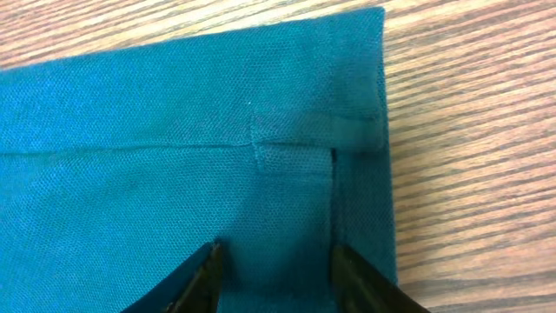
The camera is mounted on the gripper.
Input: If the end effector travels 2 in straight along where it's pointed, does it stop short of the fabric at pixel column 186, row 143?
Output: No
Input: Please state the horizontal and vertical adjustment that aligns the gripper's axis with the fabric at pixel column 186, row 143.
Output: 1.3 in to the left, then 1.3 in up
